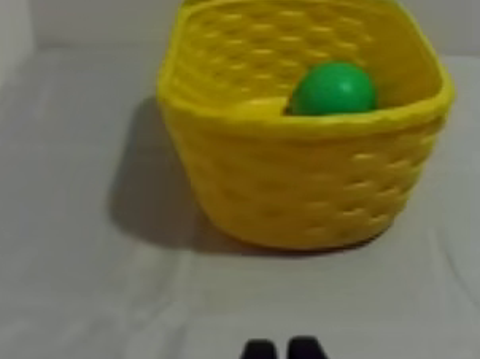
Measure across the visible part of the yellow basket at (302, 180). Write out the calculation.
Physical size ≈ 16.3 cm
Opposite edges: (158, 96), (435, 137)
Size in pixels = √((435 − 158)² + (137 − 96)²) = 280 px
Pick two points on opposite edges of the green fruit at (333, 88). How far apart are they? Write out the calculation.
Physical size ≈ 6.3 cm
Opposite edges: (296, 88), (374, 88)
Size in pixels = 374 − 296 = 78 px
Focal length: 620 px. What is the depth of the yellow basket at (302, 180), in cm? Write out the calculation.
Distance from the camera = focal length × physical size / size in pixels = 620 × 16.3 / 280 = 36.1 cm
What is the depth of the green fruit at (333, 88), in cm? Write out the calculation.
Distance from the camera = focal length × physical size / size in pixels = 620 × 6.3 / 78 = 50.1 cm
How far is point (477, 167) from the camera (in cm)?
47.1
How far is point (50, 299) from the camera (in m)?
0.37
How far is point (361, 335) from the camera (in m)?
0.34
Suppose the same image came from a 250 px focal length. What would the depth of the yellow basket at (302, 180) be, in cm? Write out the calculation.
Distance from the camera = focal length × physical size / size in pixels = 250 × 16.3 / 280 = 14.6 cm
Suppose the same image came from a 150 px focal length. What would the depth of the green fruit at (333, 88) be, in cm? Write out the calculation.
Distance from the camera = focal length × physical size / size in pixels = 150 × 6.3 / 78 = 12.1 cm
